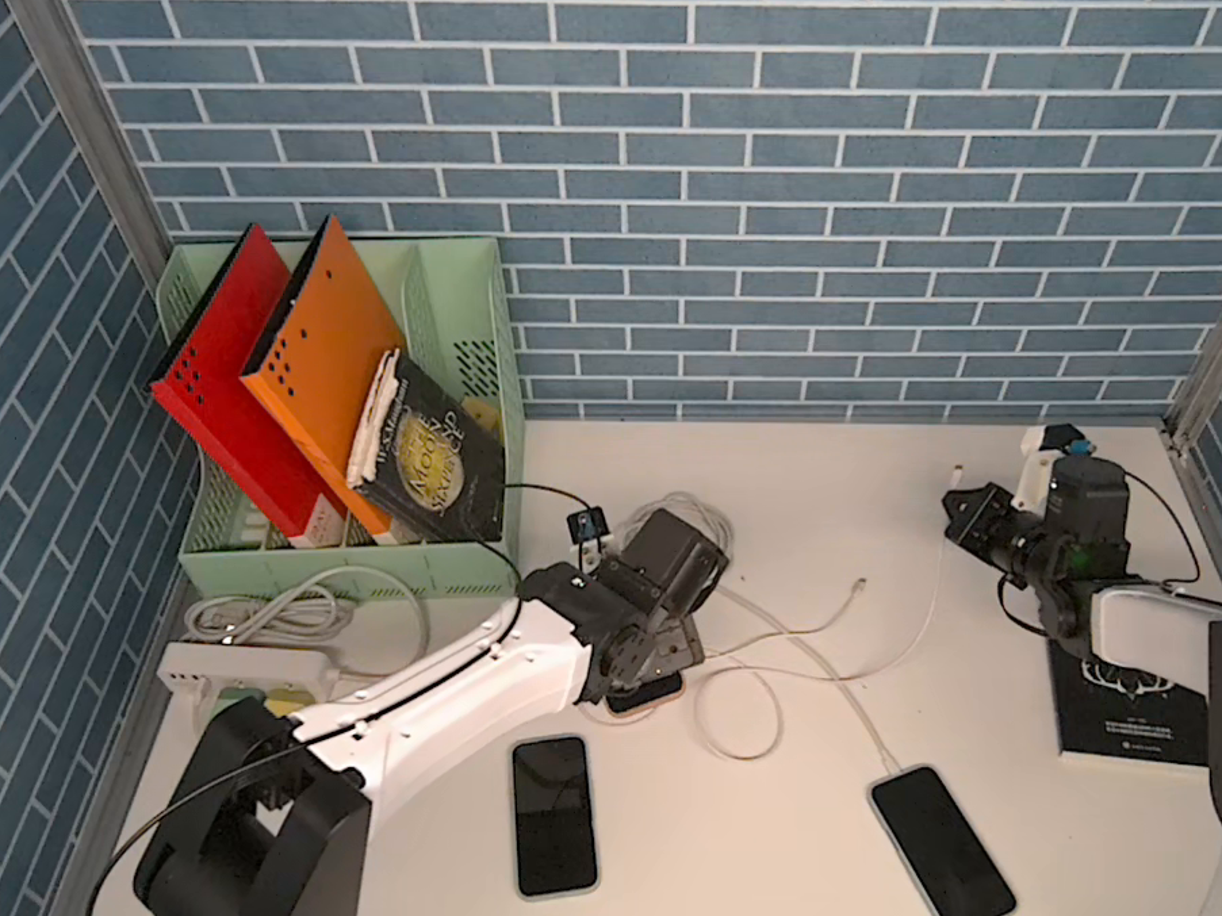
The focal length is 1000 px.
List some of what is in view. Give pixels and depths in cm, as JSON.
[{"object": "black phone dark case", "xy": [923, 821], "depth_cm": 90.7}, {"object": "red folder", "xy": [203, 379], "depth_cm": 87.6}, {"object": "power strip white cord", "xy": [280, 612], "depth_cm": 100.9}, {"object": "Moon and Sixpence book", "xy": [428, 468], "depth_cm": 99.6}, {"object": "orange folder", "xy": [320, 368], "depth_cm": 95.4}]
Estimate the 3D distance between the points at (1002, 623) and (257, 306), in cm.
73.2
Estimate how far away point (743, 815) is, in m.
0.915
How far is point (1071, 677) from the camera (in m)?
0.999
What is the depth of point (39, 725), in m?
0.886
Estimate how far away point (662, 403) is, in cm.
124.5
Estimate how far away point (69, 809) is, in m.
0.939
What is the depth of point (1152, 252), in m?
1.084
